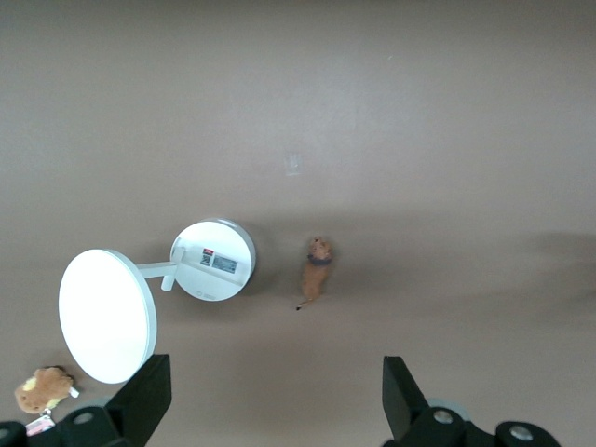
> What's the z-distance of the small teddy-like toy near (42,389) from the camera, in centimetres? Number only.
56.1
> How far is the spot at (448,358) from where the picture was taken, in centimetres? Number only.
55.5
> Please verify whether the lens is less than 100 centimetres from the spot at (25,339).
Yes.
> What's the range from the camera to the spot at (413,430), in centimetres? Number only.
9.9
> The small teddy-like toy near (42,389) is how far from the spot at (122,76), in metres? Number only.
0.494
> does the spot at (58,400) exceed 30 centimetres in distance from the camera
Yes.
